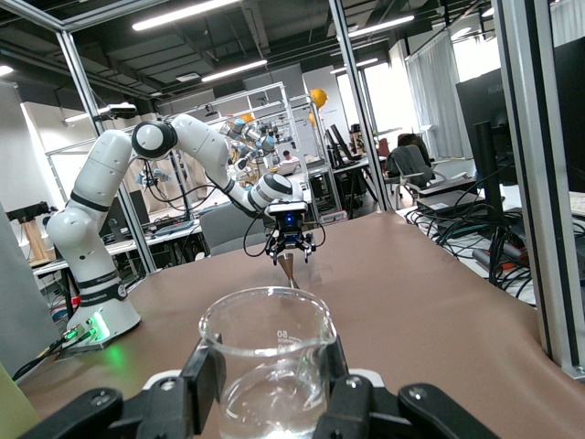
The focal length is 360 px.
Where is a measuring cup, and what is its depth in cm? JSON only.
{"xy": [275, 331], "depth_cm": 16.6}
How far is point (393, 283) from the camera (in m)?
0.883
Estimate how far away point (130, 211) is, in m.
1.621
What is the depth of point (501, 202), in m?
0.981
